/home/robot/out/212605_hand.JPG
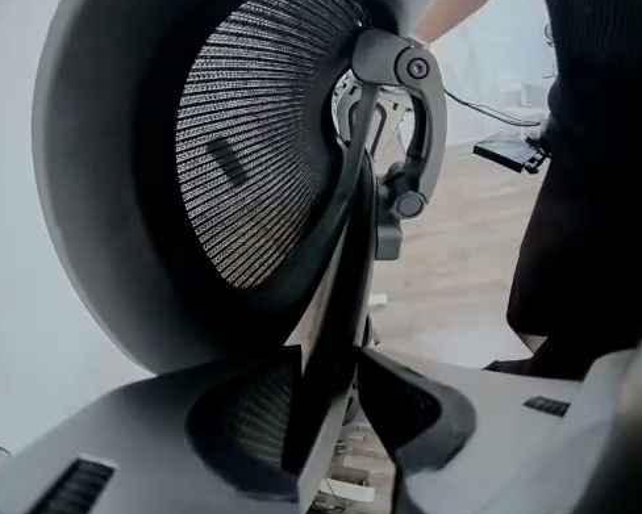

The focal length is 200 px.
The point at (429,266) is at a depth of 122 cm.
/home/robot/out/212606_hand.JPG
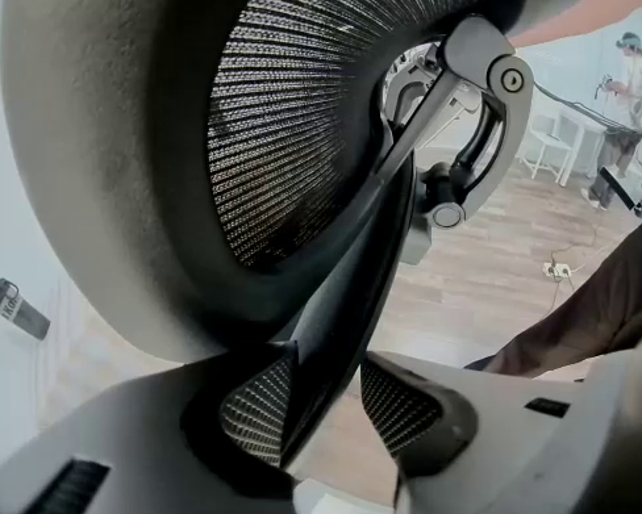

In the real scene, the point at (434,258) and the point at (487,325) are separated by 53 cm, point to point.
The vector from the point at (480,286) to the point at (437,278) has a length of 27 cm.
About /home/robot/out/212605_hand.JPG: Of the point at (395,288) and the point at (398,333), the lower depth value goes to the point at (398,333).
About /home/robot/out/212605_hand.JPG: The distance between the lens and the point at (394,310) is 115 cm.
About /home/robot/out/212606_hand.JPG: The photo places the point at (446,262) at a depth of 114 cm.
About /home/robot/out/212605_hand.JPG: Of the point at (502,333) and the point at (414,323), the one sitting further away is the point at (414,323).
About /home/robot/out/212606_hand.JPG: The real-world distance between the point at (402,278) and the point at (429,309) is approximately 26 cm.
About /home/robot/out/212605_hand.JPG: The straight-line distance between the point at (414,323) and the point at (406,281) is 31 cm.
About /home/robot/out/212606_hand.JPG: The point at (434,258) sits 119 cm from the camera.
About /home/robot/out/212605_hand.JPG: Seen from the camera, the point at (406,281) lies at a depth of 125 cm.
